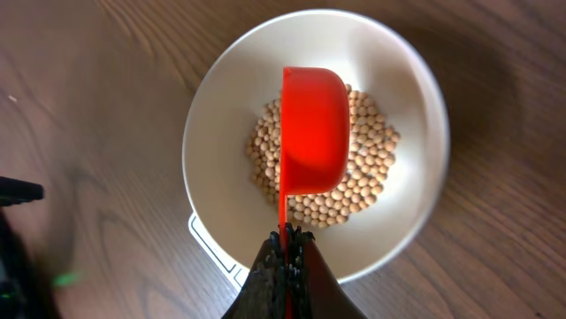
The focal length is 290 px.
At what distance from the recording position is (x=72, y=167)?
1.393 feet

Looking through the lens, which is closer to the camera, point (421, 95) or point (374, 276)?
point (421, 95)

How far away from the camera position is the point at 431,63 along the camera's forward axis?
0.792 feet

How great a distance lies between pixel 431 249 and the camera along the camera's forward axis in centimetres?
22.9

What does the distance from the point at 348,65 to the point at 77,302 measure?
46.3 centimetres

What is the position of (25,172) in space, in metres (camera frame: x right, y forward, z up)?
(-0.425, 0.474, -0.024)

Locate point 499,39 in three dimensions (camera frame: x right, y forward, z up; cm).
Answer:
(17.2, 22.4, 9.3)

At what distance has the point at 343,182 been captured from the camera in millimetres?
218

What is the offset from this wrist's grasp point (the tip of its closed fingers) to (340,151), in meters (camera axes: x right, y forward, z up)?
(0.022, 0.007, 0.037)

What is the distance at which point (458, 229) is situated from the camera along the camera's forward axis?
0.22 metres

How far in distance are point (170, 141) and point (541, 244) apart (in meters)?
0.36

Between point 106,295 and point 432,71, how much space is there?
0.45 meters

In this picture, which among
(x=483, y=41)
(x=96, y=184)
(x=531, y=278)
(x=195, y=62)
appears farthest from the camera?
(x=96, y=184)

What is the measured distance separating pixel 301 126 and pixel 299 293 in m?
0.05

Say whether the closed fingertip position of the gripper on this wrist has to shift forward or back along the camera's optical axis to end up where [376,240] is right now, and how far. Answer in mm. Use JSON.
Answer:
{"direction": "forward", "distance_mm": 75}

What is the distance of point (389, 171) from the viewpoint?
0.21 m

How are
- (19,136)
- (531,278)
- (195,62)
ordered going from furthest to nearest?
(19,136) > (195,62) > (531,278)

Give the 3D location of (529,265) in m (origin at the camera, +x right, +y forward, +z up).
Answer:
(0.178, 0.204, -0.077)

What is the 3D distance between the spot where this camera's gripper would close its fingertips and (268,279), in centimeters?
2.3

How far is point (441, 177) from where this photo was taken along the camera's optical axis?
0.452 ft

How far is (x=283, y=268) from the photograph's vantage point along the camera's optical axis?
78 mm

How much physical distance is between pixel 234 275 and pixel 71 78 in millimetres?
407

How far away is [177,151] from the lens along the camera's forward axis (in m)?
0.34

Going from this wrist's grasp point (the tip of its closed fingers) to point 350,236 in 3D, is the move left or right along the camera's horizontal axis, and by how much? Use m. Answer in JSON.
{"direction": "right", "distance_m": 0.049}

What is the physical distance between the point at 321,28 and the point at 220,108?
3.61 inches

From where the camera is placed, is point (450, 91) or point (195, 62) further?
point (195, 62)

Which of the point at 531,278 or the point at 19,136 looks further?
the point at 19,136
